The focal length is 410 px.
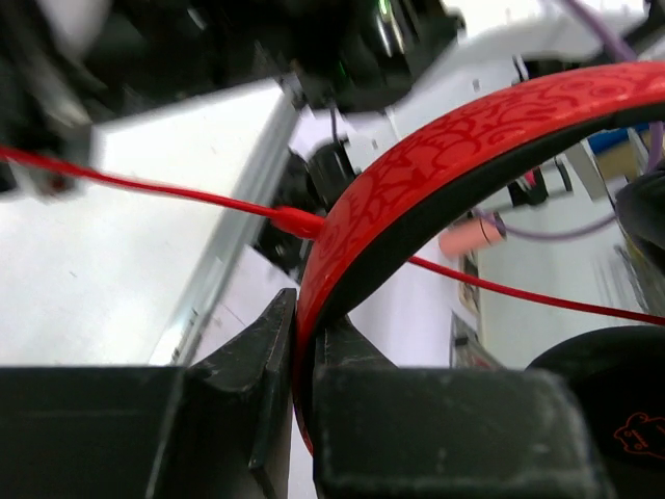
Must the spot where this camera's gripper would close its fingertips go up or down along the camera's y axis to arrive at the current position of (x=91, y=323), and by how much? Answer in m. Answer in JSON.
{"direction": "down", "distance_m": 0.046}

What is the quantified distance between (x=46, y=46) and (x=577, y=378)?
208mm

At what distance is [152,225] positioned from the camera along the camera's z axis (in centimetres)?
43.5

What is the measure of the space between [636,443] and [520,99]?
0.125 metres

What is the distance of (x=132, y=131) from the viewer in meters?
0.456

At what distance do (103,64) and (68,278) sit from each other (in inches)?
11.21

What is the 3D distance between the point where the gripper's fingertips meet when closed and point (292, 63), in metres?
0.116

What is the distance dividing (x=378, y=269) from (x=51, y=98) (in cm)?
10.6

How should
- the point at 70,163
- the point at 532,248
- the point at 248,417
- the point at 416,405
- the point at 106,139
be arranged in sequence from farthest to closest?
the point at 532,248
the point at 106,139
the point at 70,163
the point at 248,417
the point at 416,405

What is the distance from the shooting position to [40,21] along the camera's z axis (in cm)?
10.9

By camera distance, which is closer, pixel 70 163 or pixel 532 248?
pixel 70 163

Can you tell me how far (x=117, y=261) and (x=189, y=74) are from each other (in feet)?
0.960

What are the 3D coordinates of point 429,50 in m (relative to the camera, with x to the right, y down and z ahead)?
(0.054, -0.104, 0.208)

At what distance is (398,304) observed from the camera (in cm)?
72.9

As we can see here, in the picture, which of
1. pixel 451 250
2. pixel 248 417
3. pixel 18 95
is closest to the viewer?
pixel 248 417

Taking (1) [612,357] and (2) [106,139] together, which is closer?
(1) [612,357]

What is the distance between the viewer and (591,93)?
0.264ft

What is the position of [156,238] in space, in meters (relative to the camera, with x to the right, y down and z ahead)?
(-0.180, -0.016, 0.434)

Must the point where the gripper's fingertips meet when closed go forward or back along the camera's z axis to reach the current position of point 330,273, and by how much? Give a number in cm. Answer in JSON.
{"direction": "back", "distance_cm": 5.5}

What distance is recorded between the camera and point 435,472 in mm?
28

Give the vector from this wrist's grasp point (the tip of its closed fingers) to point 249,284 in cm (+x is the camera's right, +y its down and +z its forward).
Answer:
(-8.7, 2.1, 35.3)

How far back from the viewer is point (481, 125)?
88 millimetres

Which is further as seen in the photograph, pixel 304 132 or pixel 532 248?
pixel 532 248

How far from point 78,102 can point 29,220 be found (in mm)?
289

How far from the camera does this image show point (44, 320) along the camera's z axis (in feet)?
1.098

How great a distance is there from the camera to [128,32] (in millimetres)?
136

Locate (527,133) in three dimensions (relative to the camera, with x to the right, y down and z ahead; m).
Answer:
(0.040, -0.024, 0.080)
